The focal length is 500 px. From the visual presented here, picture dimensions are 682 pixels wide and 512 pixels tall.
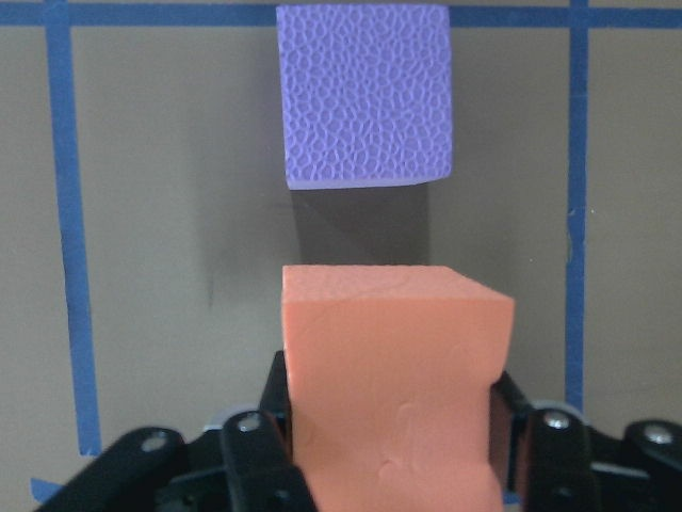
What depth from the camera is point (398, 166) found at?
6.81 inches

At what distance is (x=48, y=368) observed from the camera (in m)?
0.228

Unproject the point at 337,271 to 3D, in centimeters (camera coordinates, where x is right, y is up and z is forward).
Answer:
(-0.4, -0.6, 17.2)

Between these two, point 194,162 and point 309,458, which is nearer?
point 309,458

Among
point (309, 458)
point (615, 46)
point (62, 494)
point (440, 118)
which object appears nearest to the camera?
point (62, 494)

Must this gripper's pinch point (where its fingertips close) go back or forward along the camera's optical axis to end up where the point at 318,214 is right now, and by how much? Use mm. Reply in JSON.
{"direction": "forward", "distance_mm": 77}

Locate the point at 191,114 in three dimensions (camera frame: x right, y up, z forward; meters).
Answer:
(-0.071, 0.063, 0.224)

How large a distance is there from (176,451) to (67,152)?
0.554 feet

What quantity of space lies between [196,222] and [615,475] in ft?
0.620

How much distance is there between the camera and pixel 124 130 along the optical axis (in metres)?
0.222

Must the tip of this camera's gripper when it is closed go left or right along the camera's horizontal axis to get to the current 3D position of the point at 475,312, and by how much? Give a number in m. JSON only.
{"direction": "right", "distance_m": 0.020}

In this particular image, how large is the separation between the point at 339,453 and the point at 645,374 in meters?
0.211

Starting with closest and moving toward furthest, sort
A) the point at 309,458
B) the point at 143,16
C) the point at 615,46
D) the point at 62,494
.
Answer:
the point at 62,494, the point at 309,458, the point at 143,16, the point at 615,46

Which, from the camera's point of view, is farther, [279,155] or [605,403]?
[605,403]

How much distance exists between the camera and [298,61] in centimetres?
16.5

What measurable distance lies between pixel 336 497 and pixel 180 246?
142 mm

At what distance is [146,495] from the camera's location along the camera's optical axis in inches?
3.76

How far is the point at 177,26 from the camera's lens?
0.220 meters

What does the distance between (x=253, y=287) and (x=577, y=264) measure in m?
0.162

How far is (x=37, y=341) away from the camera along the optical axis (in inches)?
8.91

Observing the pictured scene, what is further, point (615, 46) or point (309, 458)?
point (615, 46)

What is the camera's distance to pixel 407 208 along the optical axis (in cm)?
24.0

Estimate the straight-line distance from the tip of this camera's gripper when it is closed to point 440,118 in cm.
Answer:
8.9

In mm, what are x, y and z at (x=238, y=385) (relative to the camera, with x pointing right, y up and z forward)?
(-54, -63, 239)

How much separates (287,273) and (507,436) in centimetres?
8.5

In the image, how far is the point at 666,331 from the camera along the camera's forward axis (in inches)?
10.35

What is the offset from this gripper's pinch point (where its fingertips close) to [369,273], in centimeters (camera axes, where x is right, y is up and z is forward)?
(-0.5, 3.2, 0.7)
